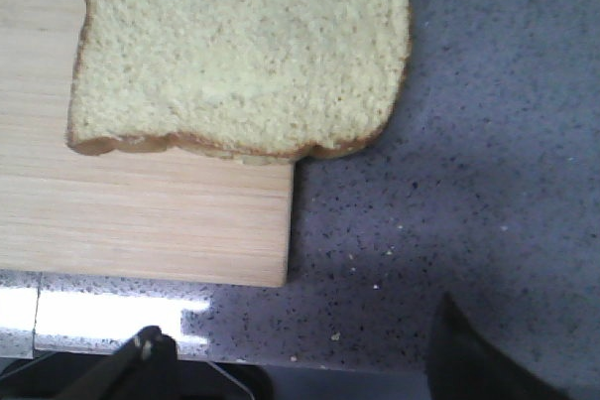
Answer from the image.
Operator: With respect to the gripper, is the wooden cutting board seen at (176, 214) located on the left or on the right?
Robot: Hmm, left.
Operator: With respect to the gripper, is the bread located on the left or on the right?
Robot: Hmm, left.
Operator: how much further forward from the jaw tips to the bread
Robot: Around 0.118 metres to go.
